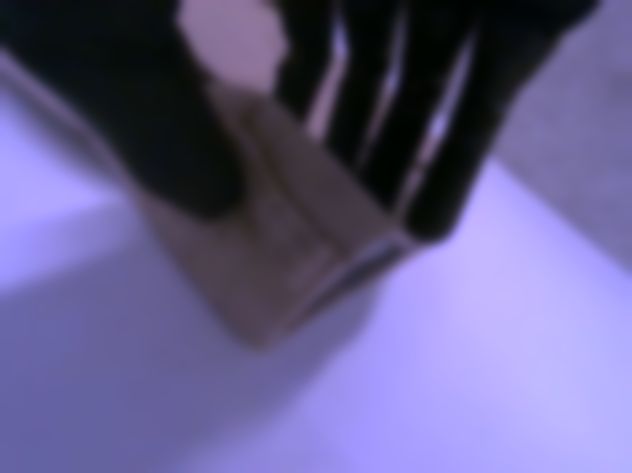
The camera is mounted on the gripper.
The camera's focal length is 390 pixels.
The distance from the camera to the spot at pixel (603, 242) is 52.7 centimeters.
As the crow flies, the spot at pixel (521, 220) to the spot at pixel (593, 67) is 22.0 centimeters.
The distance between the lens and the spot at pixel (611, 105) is 48.0 centimeters.
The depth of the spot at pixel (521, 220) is 44.9 centimeters.
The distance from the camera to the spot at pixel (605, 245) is 52.7 centimeters.
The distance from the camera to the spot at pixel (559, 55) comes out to 49.0 centimeters.
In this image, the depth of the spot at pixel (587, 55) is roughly 47.7 centimeters.
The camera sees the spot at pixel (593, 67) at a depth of 47.8 centimeters.
